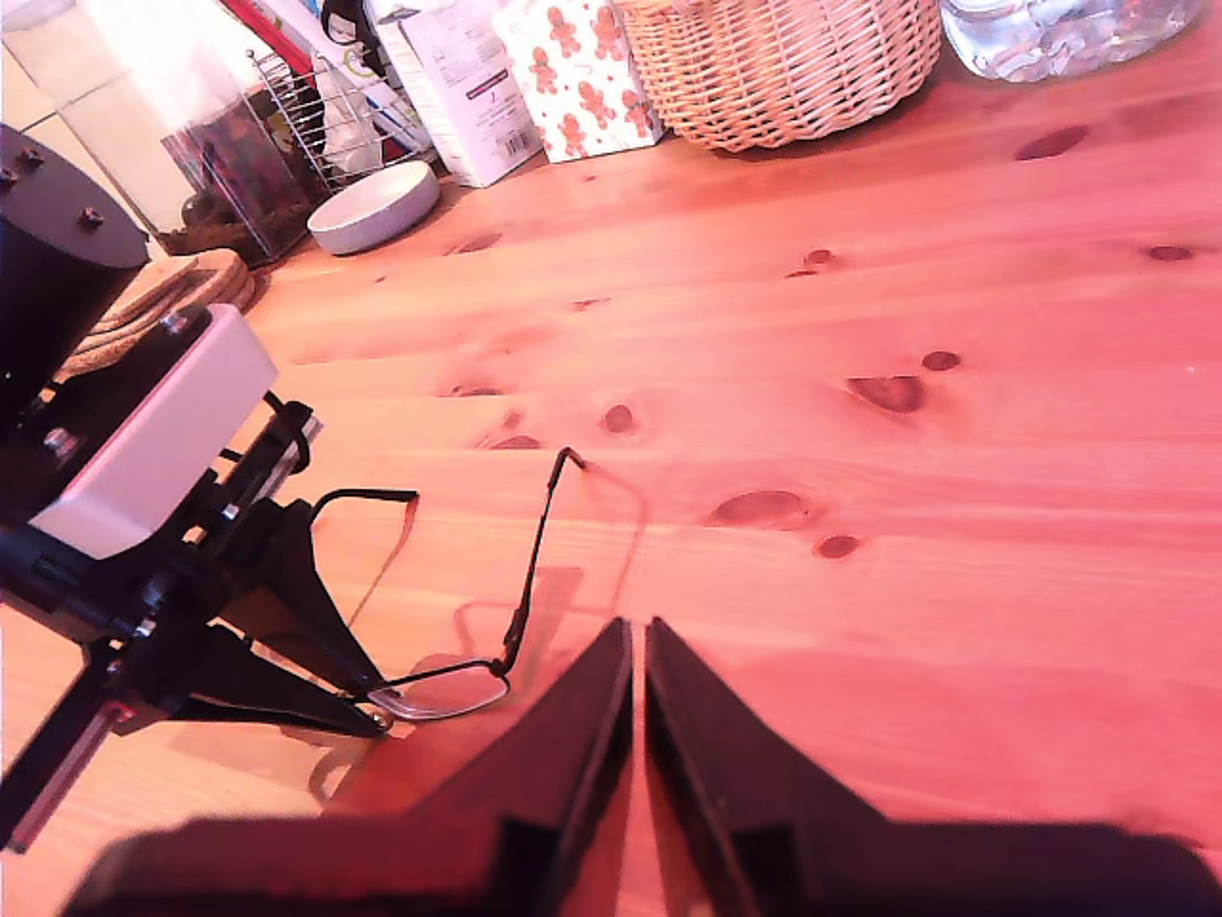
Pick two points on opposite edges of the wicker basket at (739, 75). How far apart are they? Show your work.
True span ≈ 19.4 cm
Opposite edges: (642, 75), (927, 75)
Apparent span = 927 - 642 = 285 px
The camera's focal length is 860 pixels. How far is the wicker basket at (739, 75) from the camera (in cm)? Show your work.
Distance from the camera = focal length × true span / apparent span = 860 × 19.4 / 285 = 58.5 cm
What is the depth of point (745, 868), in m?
0.069
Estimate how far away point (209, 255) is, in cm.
83.0
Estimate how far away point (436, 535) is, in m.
0.410
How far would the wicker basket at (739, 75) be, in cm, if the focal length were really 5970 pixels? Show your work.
Distance from the camera = focal length × true span / apparent span = 5970 × 19.4 / 285 = 406.4 cm
